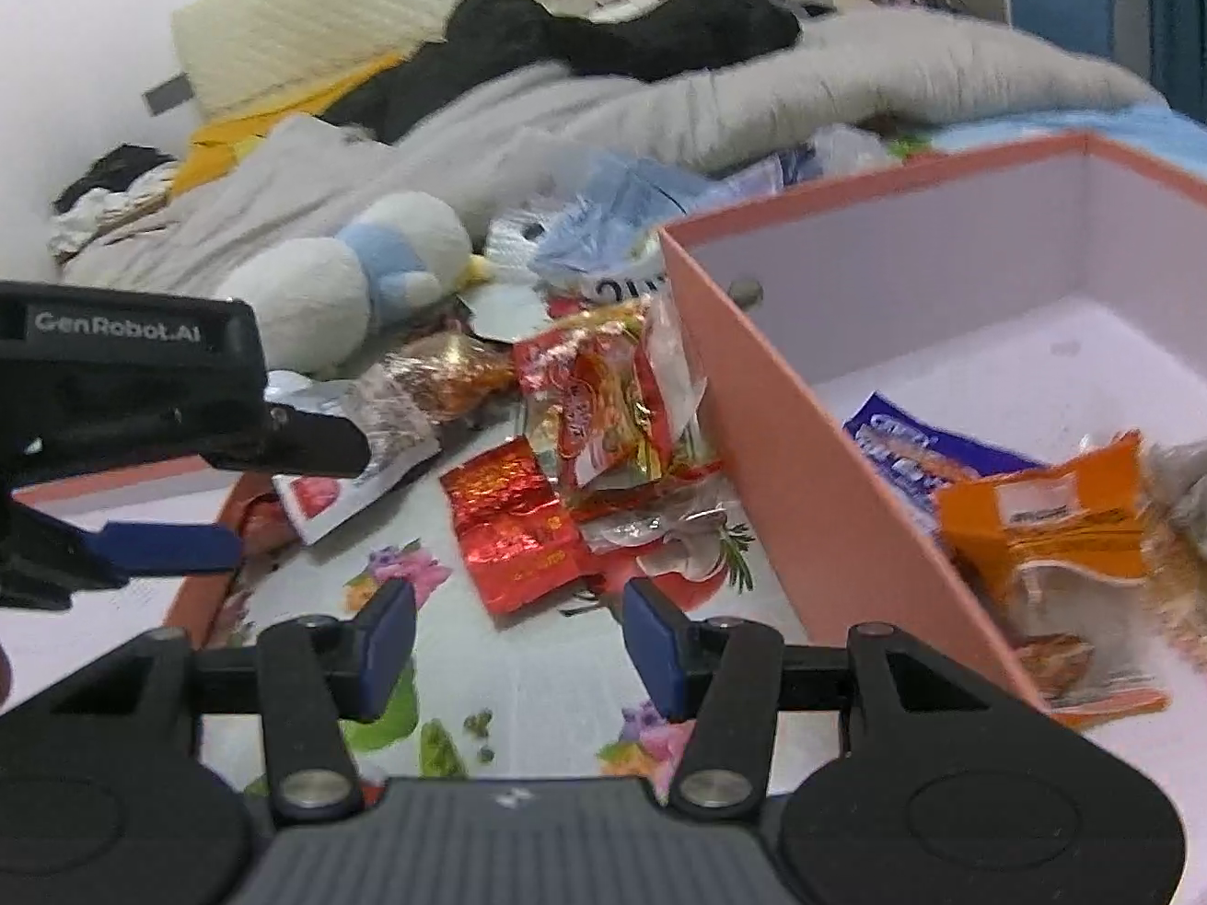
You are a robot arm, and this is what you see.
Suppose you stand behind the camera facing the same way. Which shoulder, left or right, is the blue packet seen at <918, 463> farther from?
left
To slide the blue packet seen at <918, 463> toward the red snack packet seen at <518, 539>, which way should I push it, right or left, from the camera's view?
left
